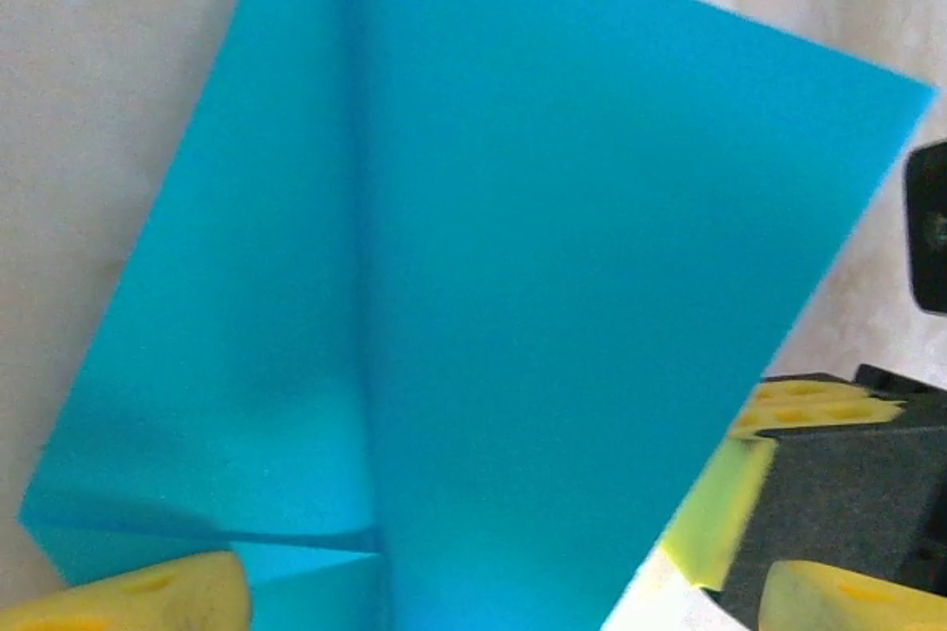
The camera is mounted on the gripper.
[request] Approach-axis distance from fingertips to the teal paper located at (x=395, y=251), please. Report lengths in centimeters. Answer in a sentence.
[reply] Looking down the gripper's axis, the fingertips are behind the teal paper located at (x=395, y=251) by 1.8 centimeters.
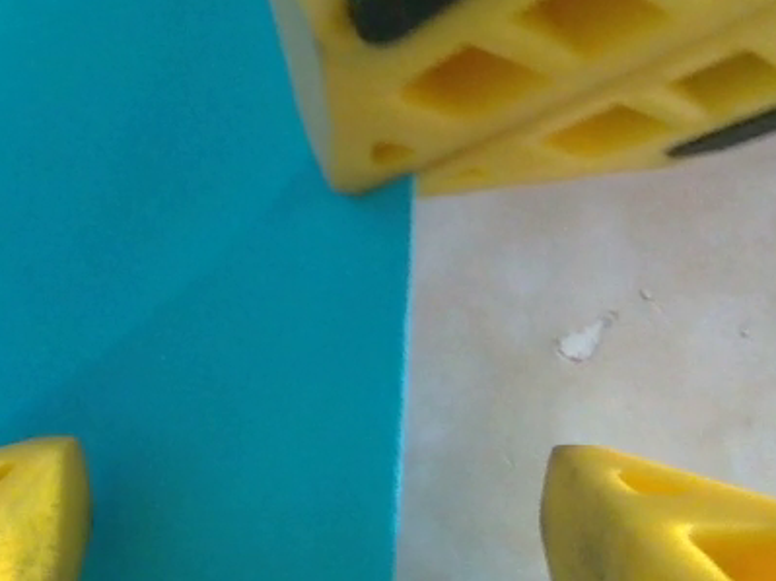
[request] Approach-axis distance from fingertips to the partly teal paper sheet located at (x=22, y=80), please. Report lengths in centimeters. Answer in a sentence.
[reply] Looking down the gripper's axis, the fingertips are behind the partly teal paper sheet located at (x=22, y=80) by 4.6 centimeters.
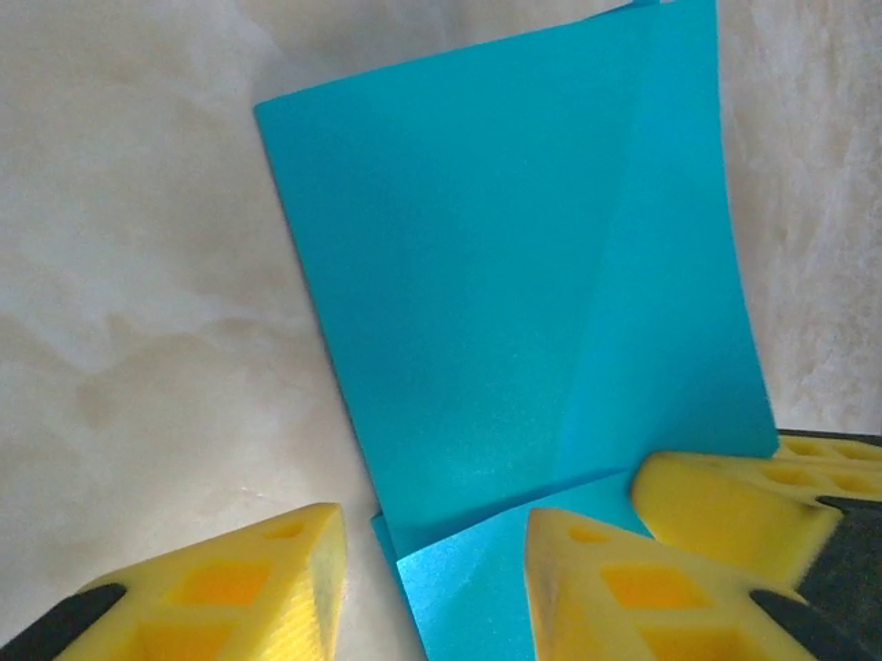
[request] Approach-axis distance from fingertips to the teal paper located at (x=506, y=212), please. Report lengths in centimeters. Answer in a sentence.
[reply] Looking down the gripper's axis, the fingertips are behind the teal paper located at (x=506, y=212) by 4.8 centimeters.
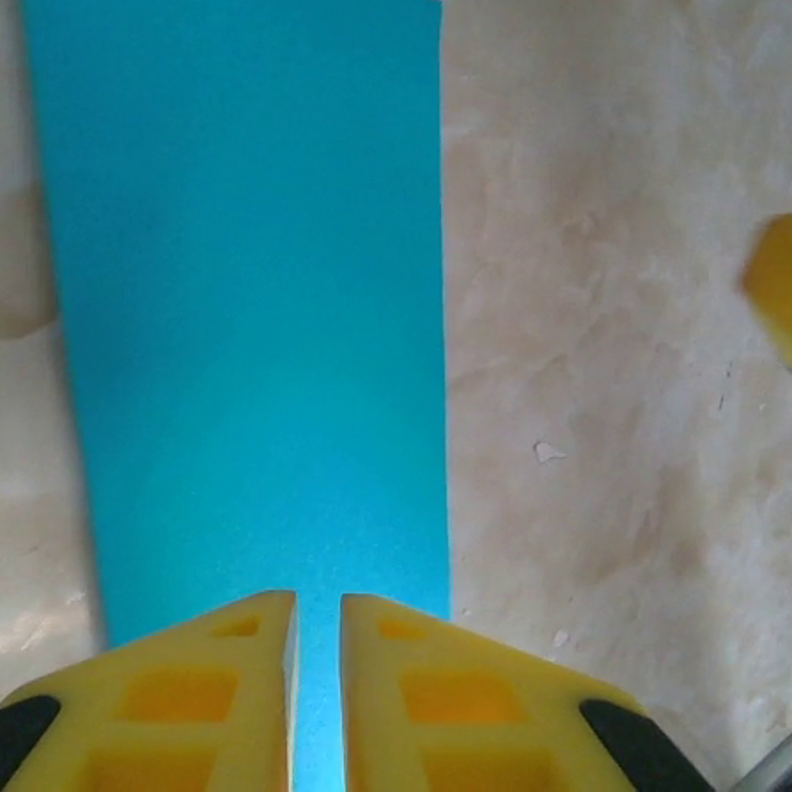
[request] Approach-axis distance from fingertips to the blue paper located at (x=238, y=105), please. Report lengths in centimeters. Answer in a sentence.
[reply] Looking down the gripper's axis, the fingertips are behind the blue paper located at (x=238, y=105) by 8.0 centimeters.
